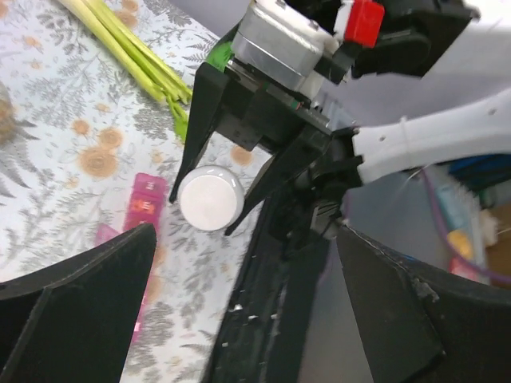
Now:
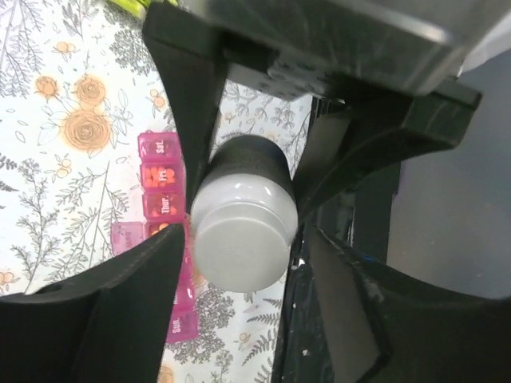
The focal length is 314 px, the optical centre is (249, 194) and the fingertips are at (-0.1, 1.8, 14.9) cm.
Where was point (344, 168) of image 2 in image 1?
[274, 172]
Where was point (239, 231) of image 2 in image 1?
[212, 187]
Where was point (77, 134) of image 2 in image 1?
[91, 163]
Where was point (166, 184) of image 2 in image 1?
[146, 213]
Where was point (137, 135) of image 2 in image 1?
[136, 173]
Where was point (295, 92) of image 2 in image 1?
[253, 139]
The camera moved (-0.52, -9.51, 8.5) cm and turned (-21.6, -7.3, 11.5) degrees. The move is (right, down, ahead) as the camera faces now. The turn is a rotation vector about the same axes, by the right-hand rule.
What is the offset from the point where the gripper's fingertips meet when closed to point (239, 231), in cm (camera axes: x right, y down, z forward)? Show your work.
Same point in image 1: (212, 187)
Lens distortion: small
With the camera's turn undone = (212, 187) rotated by (21.6, 7.3, -11.5) degrees = (238, 67)
Parallax in y = 67 - 231 = -164 px
Pixels from centre = 67 - 194 = -127 px
Depth = (focal length × move down - pixels from centre × move ahead) / parallax = (314 × (-9.51) - (-127) × 8.5) / (-164) = (-2986.14 - (-1079.5)) / (-164) = -1906.64 / (-164) = 11.6 cm
Right of the camera = (x - centre x) × depth / focal length = (239 - 249) × 11.6 / 314 = -0.4 cm
Down from the camera = (y - centre y) × depth / focal length = (231 - 194) × 11.6 / 314 = 1.4 cm
Offset = (right, down, depth) - fingertips = (-0.4, 1.4, 11.6) - (-0.1, 1.8, 14.9) = (-0.3, -0.4, -3.3) cm
Between the fingers? no
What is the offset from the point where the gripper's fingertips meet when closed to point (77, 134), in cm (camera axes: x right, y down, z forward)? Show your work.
Same point in image 1: (91, 163)
Lens distortion: small
With the camera's turn undone = (91, 163) rotated by (21.6, 7.3, -11.5) degrees = (111, 70)
Parallax in y = 70 - 134 = -64 px
Pixels from centre = 70 - 194 = -124 px
Depth = (focal length × move down - pixels from centre × move ahead) / parallax = (314 × (-9.51) - (-124) × 8.5) / (-64) = (-2986.14 - (-1054)) / (-64) = -1932.14 / (-64) = 30.2 cm
Right of the camera ≈ -16.6 cm
Down from the camera ≈ -5.9 cm
Offset = (right, down, depth) - fingertips = (-16.6, -5.9, 30.2) - (-0.1, 1.8, 14.9) = (-16.5, -7.7, 15.3) cm
Between the fingers? no
